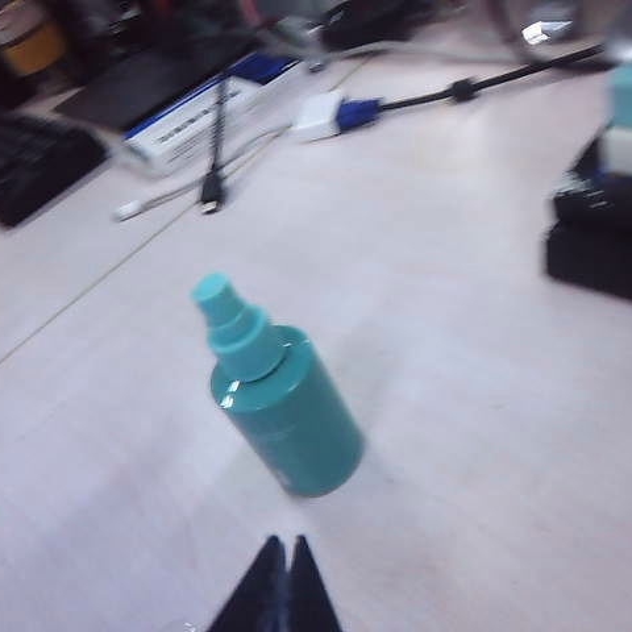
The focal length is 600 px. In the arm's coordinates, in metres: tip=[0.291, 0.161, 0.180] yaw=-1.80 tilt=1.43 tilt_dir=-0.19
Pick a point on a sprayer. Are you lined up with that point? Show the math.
Sprayer: pixel (278, 410)
Where the gripper would land if lowered straight down: below the image
Error right in the image ≈ -0.048 m
Error up in the image ≈ 0.109 m
Image right, in the arm's axes = (cos(yaw), sin(yaw)) = (cos(-1.80), sin(-1.80)) = (-0.227, -0.974)
Image up, in the arm's axes = (-sin(yaw), cos(yaw)) = (0.974, -0.227)
Move = error right * image right + error up * image up = -0.048 * (-0.227, -0.974) + 0.109 * (0.974, -0.227) = (0.117, 0.022) m
New position = tip + move = (0.291, 0.161) + (0.117, 0.022) = (0.408, 0.183) m
Distance to move = sqrt(0.117^2 + 0.022^2) = 0.119 m
Lined up (within 0.02 m)? 0.119 >= 0.02, so no
